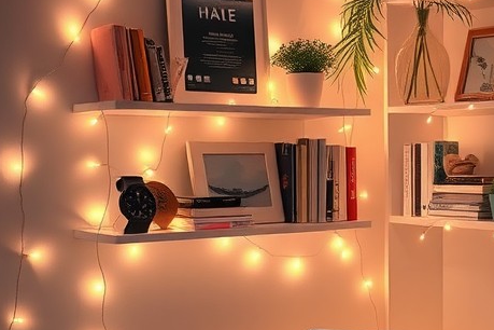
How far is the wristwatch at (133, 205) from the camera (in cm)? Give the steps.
Opposite edges: (133, 176), (140, 234)
Real size ≈ 14.7 cm
Apparent size = sqrt((140 - 133)^2 + (234 - 176)^2) = 58 px
Focal length ≈ 1060 px
Depth = focal length * real size / apparent size = 1060 * 14.7 / 58 = 268.7 cm
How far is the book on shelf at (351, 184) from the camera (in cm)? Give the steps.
Opposite edges: (350, 146), (351, 222)
Real size ≈ 22.4 cm
Apparent size = sqrt((351 - 350)^2 + (222 - 146)^2) = 76 px
Depth = focal length * real size / apparent size = 1060 * 22.4 / 76 = 312.4 cm
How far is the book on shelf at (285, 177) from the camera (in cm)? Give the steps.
Opposite edges: (285, 142), (287, 223)
Real size ≈ 22.9 cm
Apparent size = sqrt((287 - 285)^2 + (223 - 142)^2) = 81 px
Depth = focal length * real size / apparent size = 1060 * 22.9 / 81 = 299.7 cm
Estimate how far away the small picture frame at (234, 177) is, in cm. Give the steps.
Opposite edges: (190, 181), (279, 181)
Real size ≈ 25.1 cm
Apparent size = 279 - 190 = 89 px
Depth = focal length * real size / apparent size = 1060 * 25.1 / 89 = 298.9 cm
